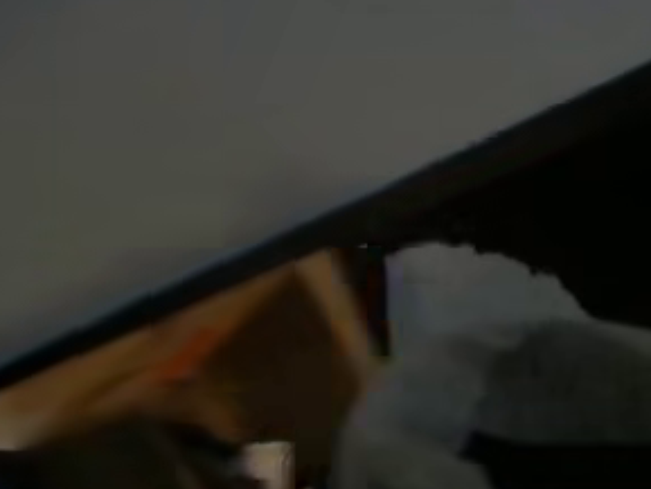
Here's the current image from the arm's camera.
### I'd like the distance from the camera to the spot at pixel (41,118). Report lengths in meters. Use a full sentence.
The camera is separated from the spot at pixel (41,118) by 0.314 m.

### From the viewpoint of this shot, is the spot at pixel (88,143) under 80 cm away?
yes

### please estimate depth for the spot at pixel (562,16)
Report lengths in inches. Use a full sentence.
The spot at pixel (562,16) is at a depth of 11.8 in.

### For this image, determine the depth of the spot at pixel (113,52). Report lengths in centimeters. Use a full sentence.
The estimated depth of the spot at pixel (113,52) from the camera is 28.6 cm.

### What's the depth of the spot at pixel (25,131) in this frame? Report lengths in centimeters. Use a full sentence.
The camera sees the spot at pixel (25,131) at a depth of 32.0 cm.

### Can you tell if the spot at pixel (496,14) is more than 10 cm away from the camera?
yes

